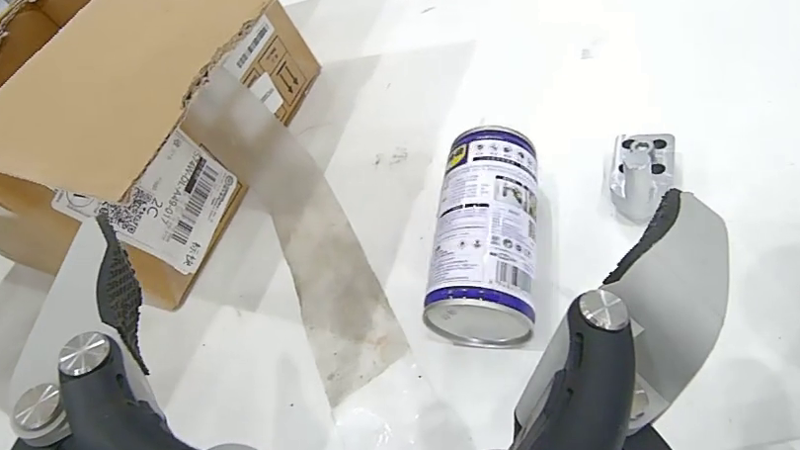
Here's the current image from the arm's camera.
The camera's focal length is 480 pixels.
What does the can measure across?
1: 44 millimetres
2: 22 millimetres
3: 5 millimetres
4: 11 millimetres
1
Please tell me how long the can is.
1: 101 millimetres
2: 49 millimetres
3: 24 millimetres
1
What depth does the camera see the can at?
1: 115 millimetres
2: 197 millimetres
2
